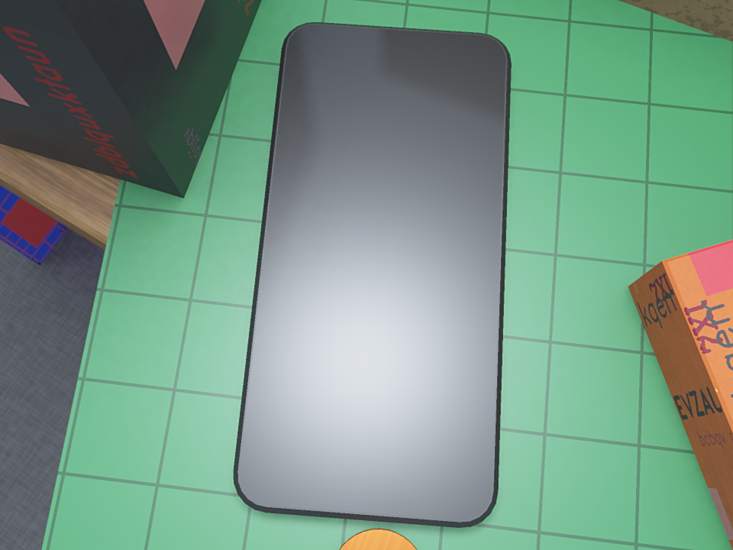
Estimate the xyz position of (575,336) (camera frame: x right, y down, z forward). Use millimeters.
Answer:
(59, 17, 223)

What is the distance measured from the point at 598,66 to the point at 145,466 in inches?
7.06

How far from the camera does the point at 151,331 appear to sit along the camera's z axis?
22.3 cm

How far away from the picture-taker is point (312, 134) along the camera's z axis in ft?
0.754

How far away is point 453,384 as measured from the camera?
21.1 cm

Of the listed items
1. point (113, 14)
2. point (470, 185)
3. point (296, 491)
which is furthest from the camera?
point (470, 185)

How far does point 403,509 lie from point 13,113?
145mm

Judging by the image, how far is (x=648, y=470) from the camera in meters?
0.214

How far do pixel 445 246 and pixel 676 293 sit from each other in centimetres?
6.2

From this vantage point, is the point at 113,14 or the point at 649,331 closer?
the point at 113,14

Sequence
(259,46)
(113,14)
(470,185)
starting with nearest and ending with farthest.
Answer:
(113,14), (470,185), (259,46)

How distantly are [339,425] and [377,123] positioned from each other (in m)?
0.088

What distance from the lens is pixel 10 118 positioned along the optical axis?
8.26 inches

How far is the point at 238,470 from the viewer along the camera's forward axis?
0.675 feet

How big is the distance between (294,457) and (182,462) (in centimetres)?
3.2

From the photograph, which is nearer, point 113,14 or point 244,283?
point 113,14

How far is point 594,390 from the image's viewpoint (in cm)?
21.9

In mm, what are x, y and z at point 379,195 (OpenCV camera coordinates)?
(4, -23, 225)

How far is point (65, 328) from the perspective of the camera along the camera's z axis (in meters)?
0.943

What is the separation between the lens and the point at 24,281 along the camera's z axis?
3.143 feet

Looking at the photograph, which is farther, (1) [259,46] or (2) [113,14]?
(1) [259,46]

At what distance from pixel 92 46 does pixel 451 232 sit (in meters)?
0.108

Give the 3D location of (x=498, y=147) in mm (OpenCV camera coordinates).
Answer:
(39, -37, 229)
